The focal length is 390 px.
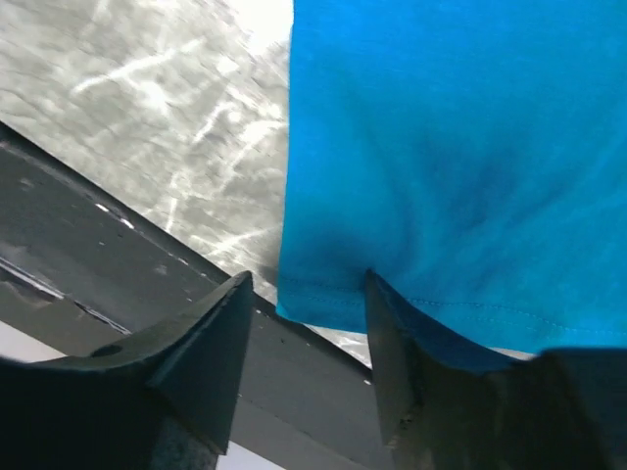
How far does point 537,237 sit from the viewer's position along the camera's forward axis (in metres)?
0.126

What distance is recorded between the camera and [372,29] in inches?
3.90

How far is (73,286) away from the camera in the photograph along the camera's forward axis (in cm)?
17.9

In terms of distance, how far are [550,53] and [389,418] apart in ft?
0.320

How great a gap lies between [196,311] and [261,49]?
0.074 m

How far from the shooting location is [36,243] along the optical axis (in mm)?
166

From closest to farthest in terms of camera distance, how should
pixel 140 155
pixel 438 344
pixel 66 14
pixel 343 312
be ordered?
pixel 438 344, pixel 66 14, pixel 140 155, pixel 343 312

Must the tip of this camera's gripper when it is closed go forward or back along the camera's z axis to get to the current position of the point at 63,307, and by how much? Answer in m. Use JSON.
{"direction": "forward", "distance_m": 0.040}

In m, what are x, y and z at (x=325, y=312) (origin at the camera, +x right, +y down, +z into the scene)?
(0.002, 0.033, 0.159)

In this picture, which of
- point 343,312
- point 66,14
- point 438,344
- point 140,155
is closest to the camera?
point 438,344

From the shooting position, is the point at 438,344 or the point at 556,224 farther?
the point at 556,224

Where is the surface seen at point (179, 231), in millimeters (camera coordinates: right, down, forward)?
(-56, -1, 154)

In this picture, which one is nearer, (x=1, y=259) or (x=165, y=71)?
(x=165, y=71)

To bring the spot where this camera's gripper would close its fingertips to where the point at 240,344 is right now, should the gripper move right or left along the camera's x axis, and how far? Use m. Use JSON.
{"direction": "left", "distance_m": 0.021}

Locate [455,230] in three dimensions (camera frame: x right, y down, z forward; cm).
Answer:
(4.5, -0.1, 13.0)

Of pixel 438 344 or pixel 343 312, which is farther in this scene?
pixel 343 312

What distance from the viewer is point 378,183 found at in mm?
125

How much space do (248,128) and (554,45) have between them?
0.284 feet

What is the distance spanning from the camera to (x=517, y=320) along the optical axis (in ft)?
0.492

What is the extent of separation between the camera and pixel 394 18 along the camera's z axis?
9.7 centimetres

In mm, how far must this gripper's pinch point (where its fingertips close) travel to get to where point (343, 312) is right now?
22

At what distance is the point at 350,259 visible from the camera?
0.475 ft

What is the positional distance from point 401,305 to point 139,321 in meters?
0.140

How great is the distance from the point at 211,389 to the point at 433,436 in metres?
0.054

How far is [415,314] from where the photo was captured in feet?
0.323

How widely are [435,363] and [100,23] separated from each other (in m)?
0.127

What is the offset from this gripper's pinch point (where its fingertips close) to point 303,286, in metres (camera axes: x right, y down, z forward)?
(-0.002, 0.003, 0.007)
